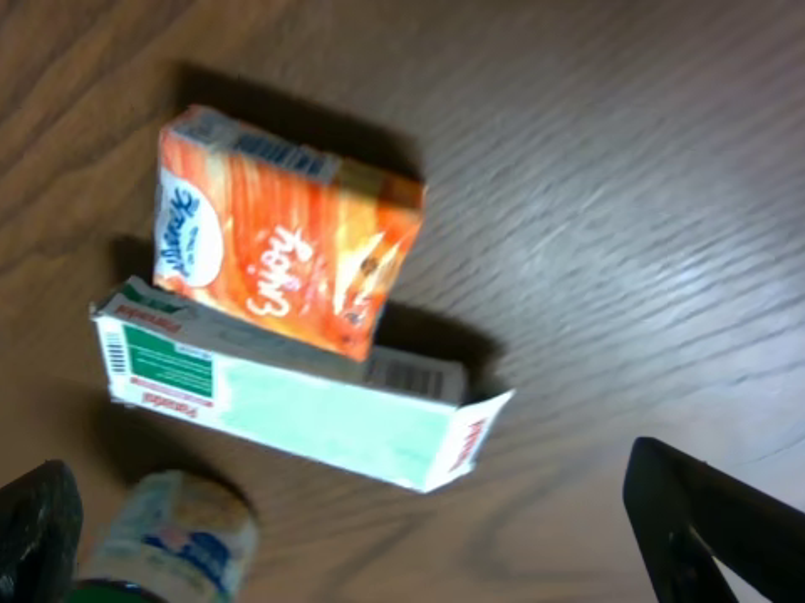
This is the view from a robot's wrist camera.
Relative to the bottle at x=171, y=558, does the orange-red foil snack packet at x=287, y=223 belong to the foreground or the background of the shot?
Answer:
The foreground.
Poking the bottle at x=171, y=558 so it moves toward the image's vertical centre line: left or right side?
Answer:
Left.
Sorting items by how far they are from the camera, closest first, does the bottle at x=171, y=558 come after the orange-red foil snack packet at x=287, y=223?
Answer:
Yes.
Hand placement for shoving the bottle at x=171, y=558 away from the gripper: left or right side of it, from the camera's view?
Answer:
Right.
